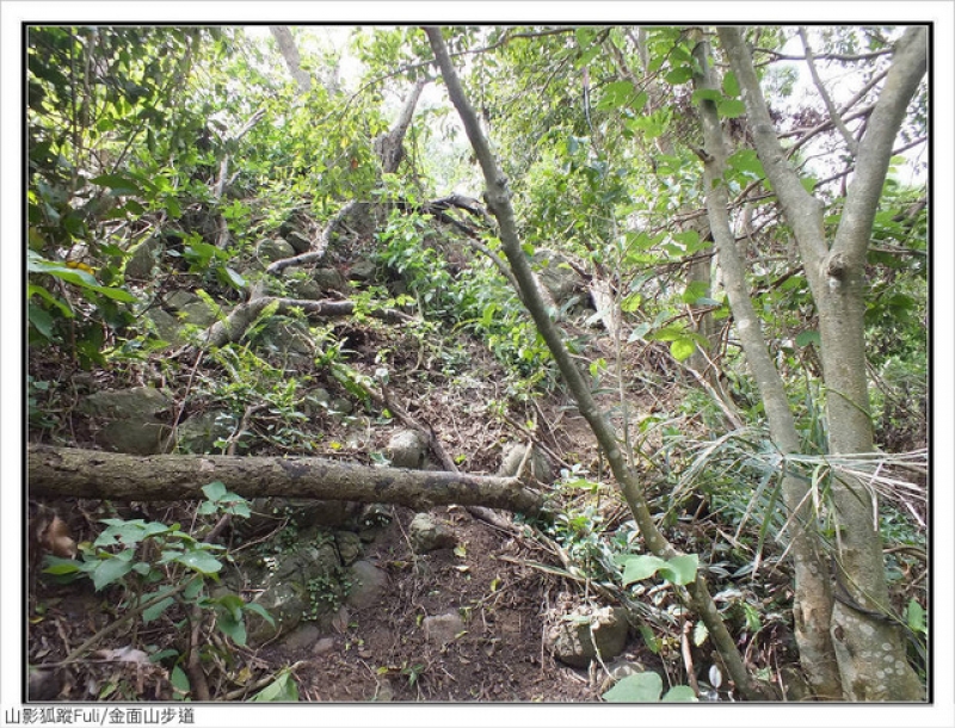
straight-line distance the boulder near [130, 419] to the rock near [295, 586] (feet):
3.7
distance from camera to the tree trunk near [573, 371] (feet):
6.8
viewer distance to the spot at pixel [731, 603] (feet):
8.1
the fallen tree trunk near [260, 481]/the spot at pixel [554, 520] farther from lens:
spot at pixel [554, 520]
the rock near [295, 586] camera range (feet):
8.1
distance camera to the boulder near [130, 419] (feet):
8.6
3D dist the spot at pixel [371, 625] to the tree trunk near [573, 371] (feet):
5.0
the fallen tree trunk near [260, 481]–the spot at pixel [897, 301] distance (feet):
9.2
